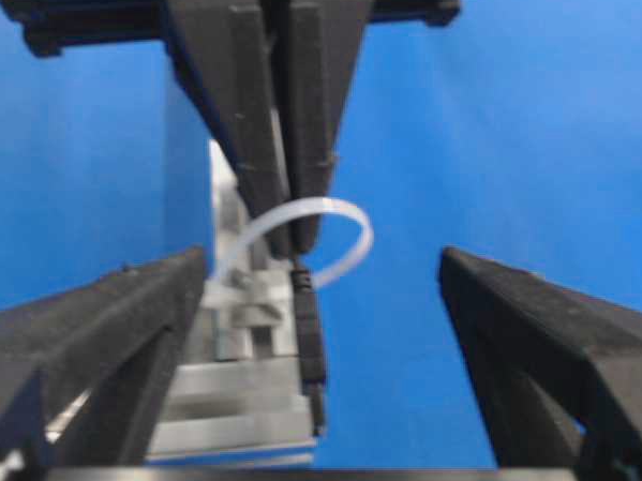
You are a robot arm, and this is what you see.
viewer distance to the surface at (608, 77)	14.3 in
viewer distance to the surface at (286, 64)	7.1 in
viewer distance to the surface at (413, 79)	13.7 in
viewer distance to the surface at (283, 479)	2.7 in
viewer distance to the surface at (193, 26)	6.4 in
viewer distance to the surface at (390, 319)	10.7 in
